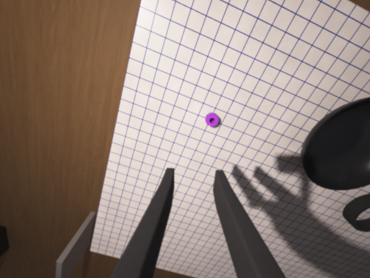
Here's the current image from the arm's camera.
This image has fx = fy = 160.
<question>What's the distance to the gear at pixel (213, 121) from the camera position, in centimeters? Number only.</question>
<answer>27.3</answer>
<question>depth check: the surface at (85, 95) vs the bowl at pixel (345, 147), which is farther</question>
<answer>surface at (85, 95)</answer>
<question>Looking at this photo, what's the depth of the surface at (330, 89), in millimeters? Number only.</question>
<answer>248</answer>
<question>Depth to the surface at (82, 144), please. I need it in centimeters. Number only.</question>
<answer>131.4</answer>
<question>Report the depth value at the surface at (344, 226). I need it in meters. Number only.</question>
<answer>0.378</answer>
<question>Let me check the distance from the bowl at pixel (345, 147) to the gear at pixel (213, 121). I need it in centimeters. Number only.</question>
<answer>25.4</answer>
